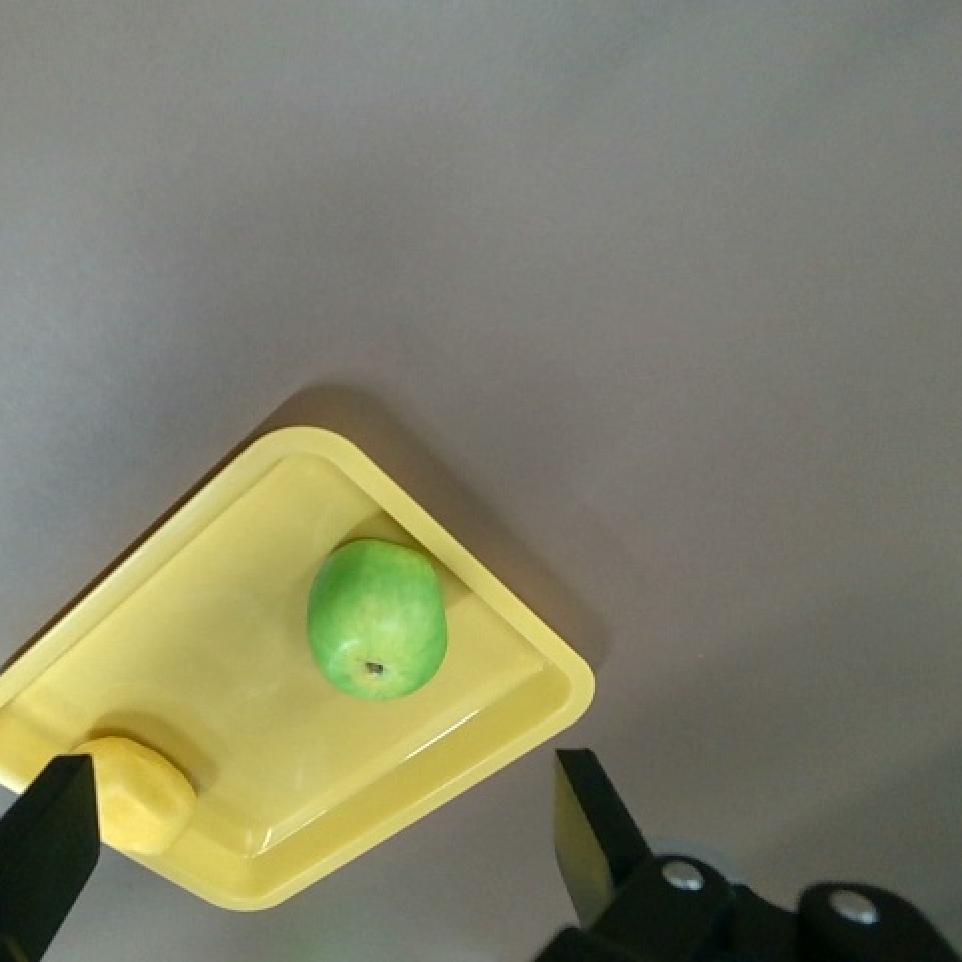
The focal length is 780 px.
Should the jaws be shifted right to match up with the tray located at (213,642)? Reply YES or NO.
NO
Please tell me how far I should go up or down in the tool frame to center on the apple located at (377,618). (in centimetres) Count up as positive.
-3.3
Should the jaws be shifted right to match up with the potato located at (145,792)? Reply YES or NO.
NO
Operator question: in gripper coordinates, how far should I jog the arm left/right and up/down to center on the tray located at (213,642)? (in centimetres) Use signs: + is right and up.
(-8.7, -7.2)
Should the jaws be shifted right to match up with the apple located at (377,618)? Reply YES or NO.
YES
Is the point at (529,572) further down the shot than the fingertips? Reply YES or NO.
NO
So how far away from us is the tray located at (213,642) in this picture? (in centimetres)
47.4
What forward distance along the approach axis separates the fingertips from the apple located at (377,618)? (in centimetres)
22.1
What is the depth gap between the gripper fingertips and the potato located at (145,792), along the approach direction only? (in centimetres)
31.3
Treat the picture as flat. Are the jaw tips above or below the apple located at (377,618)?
below
